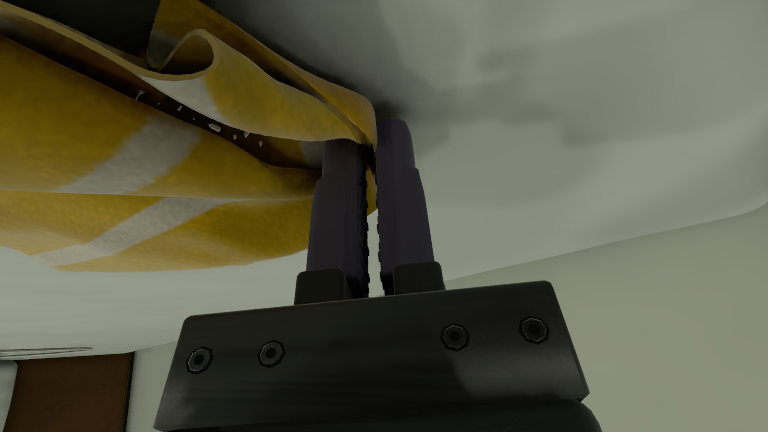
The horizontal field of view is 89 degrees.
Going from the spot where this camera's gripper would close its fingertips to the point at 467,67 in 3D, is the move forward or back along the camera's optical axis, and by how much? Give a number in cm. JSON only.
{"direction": "back", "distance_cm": 1.8}

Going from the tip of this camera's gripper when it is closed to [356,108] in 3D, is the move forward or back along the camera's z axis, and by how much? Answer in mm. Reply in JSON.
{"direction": "back", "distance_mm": 25}

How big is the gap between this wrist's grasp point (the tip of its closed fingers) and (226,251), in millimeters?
79

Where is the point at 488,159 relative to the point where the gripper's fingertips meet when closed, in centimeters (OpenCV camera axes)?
(4.9, 0.0, 4.0)

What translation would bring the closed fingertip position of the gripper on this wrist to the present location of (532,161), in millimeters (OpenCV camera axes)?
(70, 0, 46)

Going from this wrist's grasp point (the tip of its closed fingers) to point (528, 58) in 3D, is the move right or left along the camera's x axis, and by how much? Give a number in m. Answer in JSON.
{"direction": "right", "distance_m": 0.044}

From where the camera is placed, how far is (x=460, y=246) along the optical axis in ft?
1.03

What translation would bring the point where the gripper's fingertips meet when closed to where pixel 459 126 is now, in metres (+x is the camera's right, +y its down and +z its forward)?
(0.032, -0.008, 0.012)

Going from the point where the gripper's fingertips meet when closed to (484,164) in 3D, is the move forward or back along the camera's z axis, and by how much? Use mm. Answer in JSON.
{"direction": "forward", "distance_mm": 44}

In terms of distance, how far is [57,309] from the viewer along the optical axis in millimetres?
437

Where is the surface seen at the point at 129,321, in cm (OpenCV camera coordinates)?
(-38.5, 16.0, 59.3)

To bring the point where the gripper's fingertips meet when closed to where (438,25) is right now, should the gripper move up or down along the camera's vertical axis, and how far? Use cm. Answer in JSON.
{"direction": "up", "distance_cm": 2.1}

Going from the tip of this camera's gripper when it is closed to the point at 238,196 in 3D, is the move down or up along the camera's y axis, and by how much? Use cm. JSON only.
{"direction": "down", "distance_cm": 1.9}

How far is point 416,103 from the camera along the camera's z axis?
4.92 inches

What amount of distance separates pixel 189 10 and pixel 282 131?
29mm

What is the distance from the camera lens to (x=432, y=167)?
17.0 cm

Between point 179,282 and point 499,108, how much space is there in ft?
1.08

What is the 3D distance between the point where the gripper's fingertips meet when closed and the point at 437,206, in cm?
9.8

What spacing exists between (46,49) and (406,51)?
84 mm

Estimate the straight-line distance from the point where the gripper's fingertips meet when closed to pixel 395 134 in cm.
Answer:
1.6
